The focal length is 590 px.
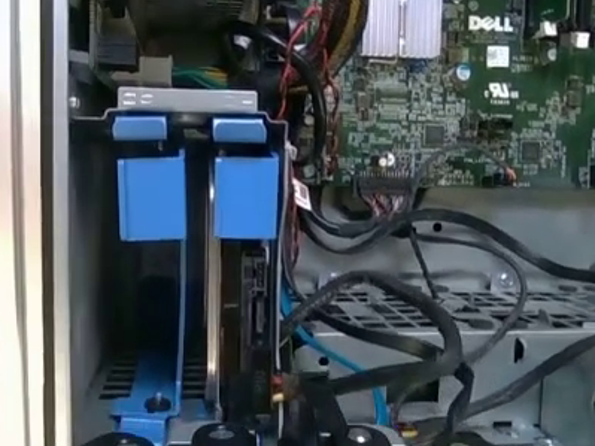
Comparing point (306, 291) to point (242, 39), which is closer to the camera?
point (242, 39)

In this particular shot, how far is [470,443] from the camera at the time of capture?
0.109m

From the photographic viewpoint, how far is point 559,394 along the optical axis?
0.868 ft

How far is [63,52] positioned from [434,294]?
246mm

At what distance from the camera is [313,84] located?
0.252m

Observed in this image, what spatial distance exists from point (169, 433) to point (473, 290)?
0.219m

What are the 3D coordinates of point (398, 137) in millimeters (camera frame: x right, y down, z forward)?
(56, -47, 337)

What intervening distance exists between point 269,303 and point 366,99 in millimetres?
167

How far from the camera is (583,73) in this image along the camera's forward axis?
355mm

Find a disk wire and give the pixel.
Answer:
[281, 399]

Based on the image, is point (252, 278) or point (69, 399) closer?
point (69, 399)

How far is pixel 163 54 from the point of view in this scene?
0.305 meters

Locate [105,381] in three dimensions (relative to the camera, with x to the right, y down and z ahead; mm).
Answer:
(-84, 69, 251)

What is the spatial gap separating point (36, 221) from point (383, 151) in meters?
0.204

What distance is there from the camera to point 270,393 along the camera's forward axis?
196 mm

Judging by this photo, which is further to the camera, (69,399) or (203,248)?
(203,248)

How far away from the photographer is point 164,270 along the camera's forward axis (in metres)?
0.334

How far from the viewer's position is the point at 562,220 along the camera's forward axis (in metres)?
0.373
